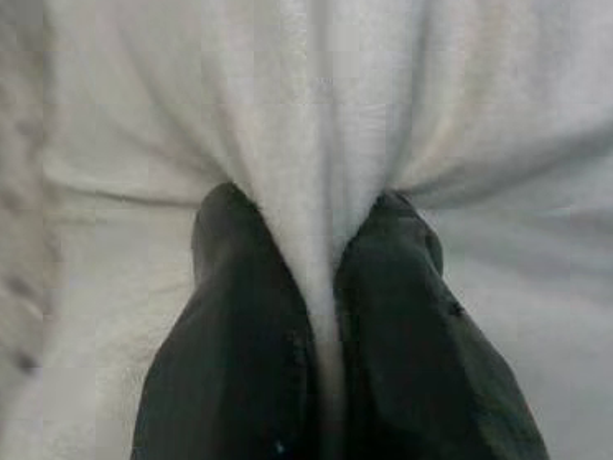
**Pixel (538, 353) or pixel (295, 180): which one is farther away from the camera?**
pixel (538, 353)

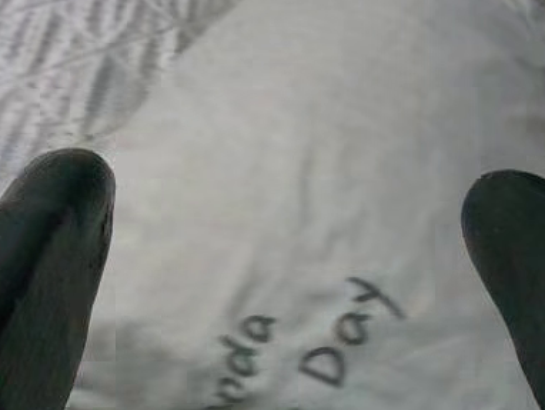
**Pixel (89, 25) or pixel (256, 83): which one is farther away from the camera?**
pixel (89, 25)

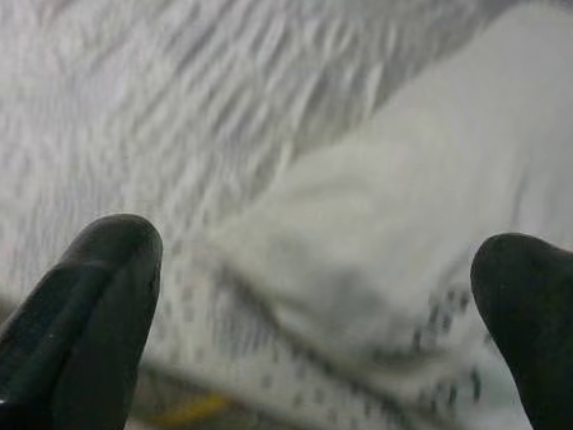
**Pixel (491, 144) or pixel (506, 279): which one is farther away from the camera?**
pixel (491, 144)

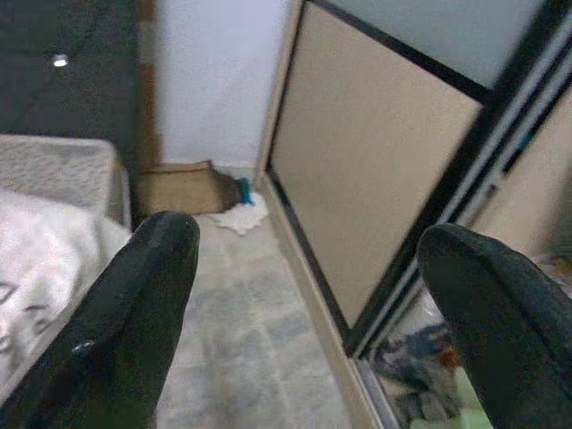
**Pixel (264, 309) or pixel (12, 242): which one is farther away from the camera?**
pixel (264, 309)

